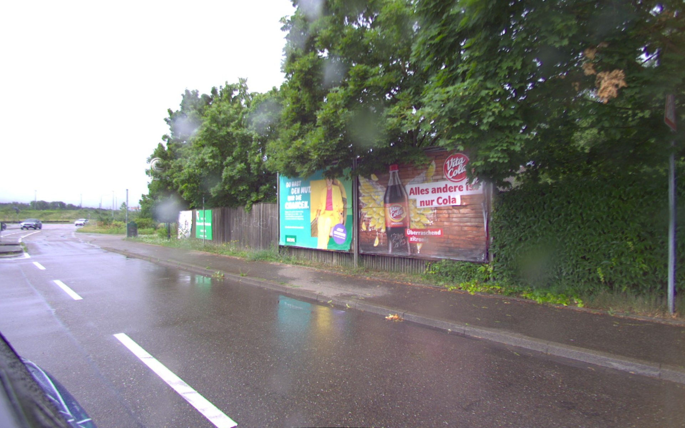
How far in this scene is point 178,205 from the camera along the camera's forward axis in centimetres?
2287

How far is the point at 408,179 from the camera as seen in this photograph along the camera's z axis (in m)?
8.74

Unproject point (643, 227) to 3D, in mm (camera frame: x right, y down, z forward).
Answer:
(4918, 230, 5725)

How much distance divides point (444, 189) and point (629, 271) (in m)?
3.59

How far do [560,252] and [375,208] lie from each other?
4.35m

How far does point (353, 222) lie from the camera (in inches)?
394

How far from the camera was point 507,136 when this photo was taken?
454 cm

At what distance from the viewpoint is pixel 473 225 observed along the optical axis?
300 inches

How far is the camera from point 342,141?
8392 mm

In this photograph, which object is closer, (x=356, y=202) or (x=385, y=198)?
(x=385, y=198)

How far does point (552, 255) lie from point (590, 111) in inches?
122

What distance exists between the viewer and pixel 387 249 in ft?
30.1

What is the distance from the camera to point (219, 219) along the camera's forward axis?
56.1ft

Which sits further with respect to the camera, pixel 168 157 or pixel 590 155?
pixel 168 157

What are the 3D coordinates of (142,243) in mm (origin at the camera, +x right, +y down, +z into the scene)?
(-12015, 1825, 21914)

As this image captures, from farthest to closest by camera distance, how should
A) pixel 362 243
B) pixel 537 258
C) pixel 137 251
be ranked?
pixel 137 251, pixel 362 243, pixel 537 258

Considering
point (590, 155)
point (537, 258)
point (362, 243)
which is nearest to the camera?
point (537, 258)

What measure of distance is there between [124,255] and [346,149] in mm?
13618

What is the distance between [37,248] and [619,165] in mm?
25390

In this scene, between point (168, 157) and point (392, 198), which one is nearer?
point (392, 198)

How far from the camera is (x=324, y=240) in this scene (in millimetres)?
10897

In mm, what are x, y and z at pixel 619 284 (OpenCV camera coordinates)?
(4656, 1142, 5866)

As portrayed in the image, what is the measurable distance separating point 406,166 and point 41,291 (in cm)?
841
